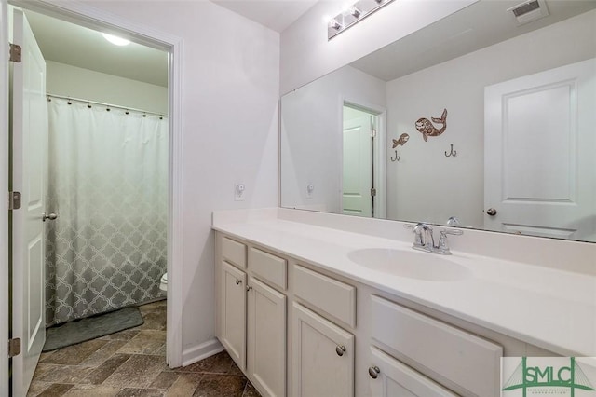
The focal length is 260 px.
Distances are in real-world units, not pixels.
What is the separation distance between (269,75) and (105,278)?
7.47 ft

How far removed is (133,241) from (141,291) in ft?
1.60

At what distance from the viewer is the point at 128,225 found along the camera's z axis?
245 centimetres

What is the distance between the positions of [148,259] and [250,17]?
234 cm

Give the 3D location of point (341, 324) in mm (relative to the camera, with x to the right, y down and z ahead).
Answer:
(149, 433, 889)

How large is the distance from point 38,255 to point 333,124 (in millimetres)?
2037

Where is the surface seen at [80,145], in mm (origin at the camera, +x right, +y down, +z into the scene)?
(-1881, -455, 2240)

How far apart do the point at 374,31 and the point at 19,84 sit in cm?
185

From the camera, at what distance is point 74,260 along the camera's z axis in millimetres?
2201

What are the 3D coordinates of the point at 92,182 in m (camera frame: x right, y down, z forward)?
(-1.81, -0.14, 2.29)

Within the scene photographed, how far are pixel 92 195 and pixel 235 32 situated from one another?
183 cm

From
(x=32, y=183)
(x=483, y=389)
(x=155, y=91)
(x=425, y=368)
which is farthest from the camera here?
(x=155, y=91)

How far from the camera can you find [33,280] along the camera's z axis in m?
1.49

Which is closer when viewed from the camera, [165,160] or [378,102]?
[378,102]

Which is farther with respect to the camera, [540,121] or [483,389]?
[540,121]

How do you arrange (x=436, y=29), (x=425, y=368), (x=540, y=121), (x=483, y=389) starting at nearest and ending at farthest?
(x=483, y=389)
(x=425, y=368)
(x=540, y=121)
(x=436, y=29)

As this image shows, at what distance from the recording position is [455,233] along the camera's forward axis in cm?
113

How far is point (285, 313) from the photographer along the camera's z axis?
113 centimetres

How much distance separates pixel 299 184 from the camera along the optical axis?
77.7 inches

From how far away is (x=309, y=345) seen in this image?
1.01 m

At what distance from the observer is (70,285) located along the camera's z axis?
7.12 feet

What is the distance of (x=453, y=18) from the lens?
3.78 ft

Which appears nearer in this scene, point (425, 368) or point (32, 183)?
point (425, 368)
